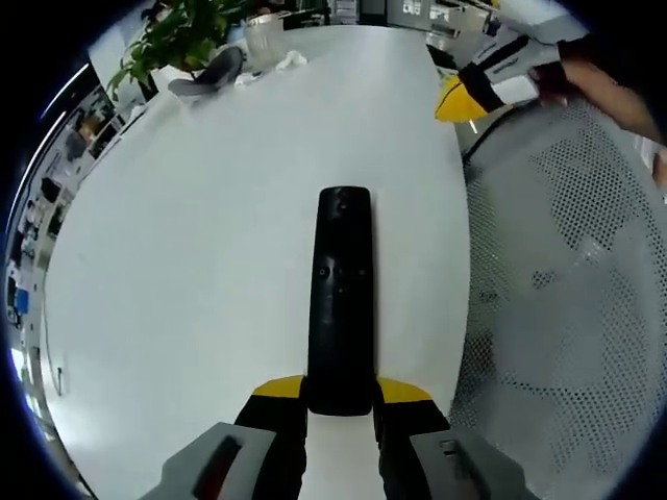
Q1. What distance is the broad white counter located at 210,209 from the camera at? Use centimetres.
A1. 17.1 centimetres

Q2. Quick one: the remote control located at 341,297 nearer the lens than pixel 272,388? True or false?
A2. false

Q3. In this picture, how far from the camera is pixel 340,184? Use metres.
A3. 0.172 metres

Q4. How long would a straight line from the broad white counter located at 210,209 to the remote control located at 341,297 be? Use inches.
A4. 6.0 inches

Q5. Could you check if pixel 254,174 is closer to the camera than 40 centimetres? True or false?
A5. true

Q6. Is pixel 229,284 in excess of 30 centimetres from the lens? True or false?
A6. false

